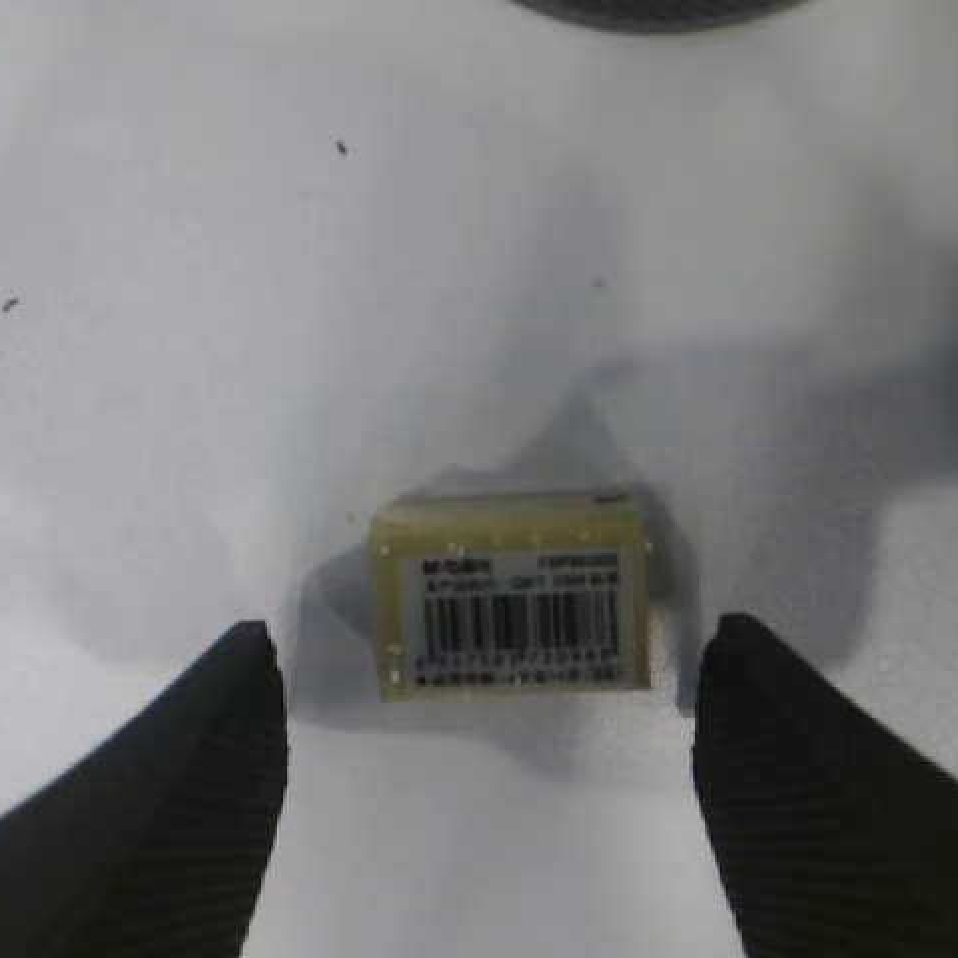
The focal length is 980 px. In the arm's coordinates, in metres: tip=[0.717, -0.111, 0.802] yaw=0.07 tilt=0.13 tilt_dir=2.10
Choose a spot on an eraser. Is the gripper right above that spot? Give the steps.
Eraser: at (513, 609)
Where the gripper would land: (483, 646)
Gap right in the picture: about 0.004 m
Gap up in the picture: about 0.009 m
Picture right, in the arm's axes = (cos(yaw), sin(yaw)) = (cos(0.07), sin(0.07)) = (0.998, 0.070)
Picture up, in the arm's axes = (-sin(yaw), cos(yaw)) = (-0.070, 0.998)
Move = gap right * picture right + gap up * picture up = 0.004 * (0.998, 0.070) + 0.009 * (-0.070, 0.998) = (0.003, 0.009) m
Goal = tip + move = (0.717, -0.111) + (0.003, 0.009) = (0.720, -0.102) m
Length of the move = sqrt(0.003^2 + 0.009^2) = 0.009 m
Lined up (within 0.02 m)? 0.009 < 0.02, so yes
